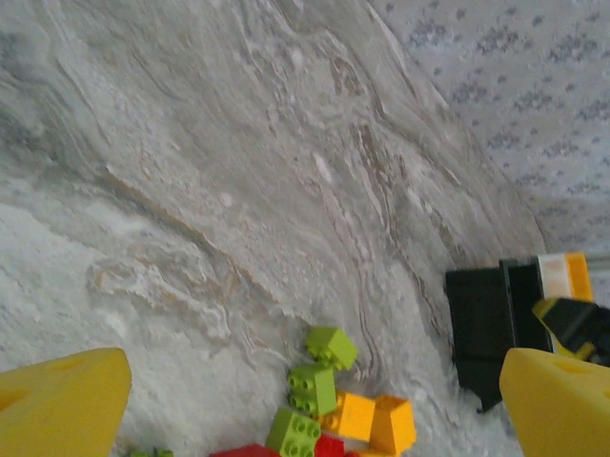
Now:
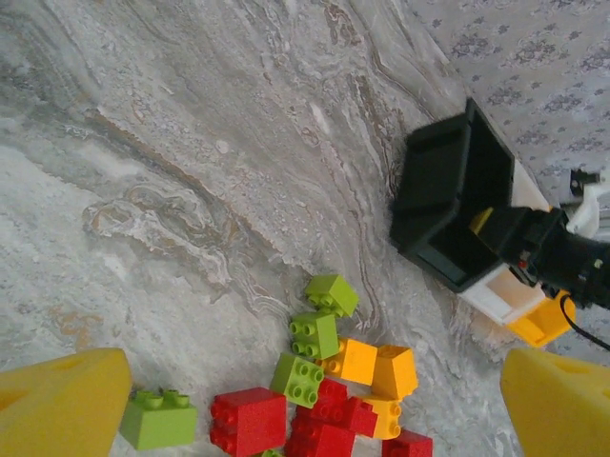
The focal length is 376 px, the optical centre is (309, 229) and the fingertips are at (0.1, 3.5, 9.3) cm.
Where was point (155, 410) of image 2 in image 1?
out of view
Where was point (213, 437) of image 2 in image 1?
out of view
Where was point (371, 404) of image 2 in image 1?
out of view
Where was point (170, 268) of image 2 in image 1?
[170, 323]
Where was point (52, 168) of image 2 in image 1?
[59, 228]
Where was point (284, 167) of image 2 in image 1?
[286, 217]
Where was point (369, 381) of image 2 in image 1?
[366, 436]
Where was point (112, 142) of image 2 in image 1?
[119, 199]
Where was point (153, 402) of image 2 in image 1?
out of view
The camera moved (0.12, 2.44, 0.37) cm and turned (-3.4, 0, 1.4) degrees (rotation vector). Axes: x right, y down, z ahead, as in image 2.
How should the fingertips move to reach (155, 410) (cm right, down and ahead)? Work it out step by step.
Same point in image 1: out of view, so can't triangulate
Depth by eye ≈ 20.3 cm
Right of the camera ≈ -8.4 cm
Down from the camera ≈ 10.0 cm
From the fingertips = (right, down, depth) − fingertips = (-8.4, 10.0, 20.3) − (0.1, 3.5, 9.3) = (-8.5, 6.5, 11.0) cm
Between the fingers? no
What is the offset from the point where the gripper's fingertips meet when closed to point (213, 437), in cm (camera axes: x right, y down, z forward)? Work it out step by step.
Same point in image 1: out of view, so can't triangulate
Depth by eye ≈ 24.1 cm
Right of the camera ≈ -6.3 cm
Down from the camera ≈ 13.6 cm
From the fingertips = (right, down, depth) − fingertips = (-6.3, 13.6, 24.1) − (0.1, 3.5, 9.3) = (-6.4, 10.1, 14.8) cm
Between the fingers? no
